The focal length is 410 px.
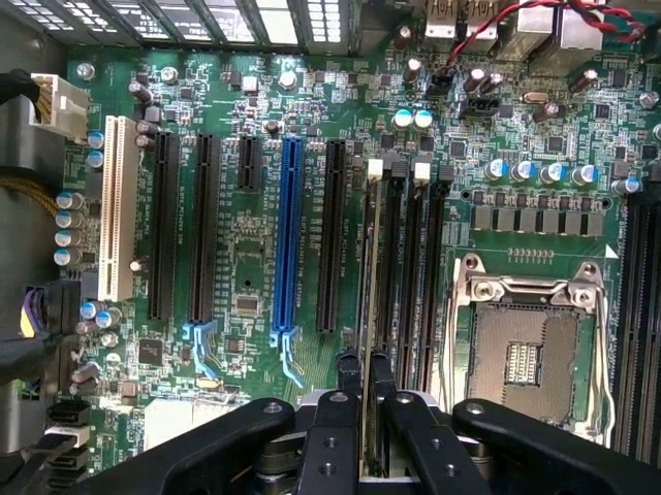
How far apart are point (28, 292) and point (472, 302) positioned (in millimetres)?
201

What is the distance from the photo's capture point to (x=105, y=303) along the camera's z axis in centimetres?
20.1

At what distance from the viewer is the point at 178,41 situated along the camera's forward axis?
19.2 centimetres

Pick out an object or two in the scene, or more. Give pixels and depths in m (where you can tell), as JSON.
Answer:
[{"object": "ram", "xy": [369, 268]}, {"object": "motherboard", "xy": [249, 249], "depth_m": 0.199}, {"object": "processor socket", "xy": [527, 352], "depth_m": 0.193}]

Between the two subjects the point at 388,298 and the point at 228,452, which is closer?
the point at 228,452

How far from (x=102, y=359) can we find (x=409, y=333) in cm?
15.4

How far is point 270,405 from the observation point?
0.10 m

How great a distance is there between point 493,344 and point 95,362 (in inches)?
7.75

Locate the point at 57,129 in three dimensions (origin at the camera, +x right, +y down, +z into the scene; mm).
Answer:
(-122, -55, 180)

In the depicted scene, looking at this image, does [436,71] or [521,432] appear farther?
[436,71]

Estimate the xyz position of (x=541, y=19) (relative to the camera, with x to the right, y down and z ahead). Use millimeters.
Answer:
(86, -95, 163)

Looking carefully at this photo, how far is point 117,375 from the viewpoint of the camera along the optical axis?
0.667 ft

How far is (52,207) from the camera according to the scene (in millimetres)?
197

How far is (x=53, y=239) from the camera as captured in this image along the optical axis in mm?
201

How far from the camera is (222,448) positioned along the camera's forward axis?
0.09 m

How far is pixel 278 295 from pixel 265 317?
17 millimetres

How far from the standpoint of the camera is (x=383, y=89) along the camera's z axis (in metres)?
0.19
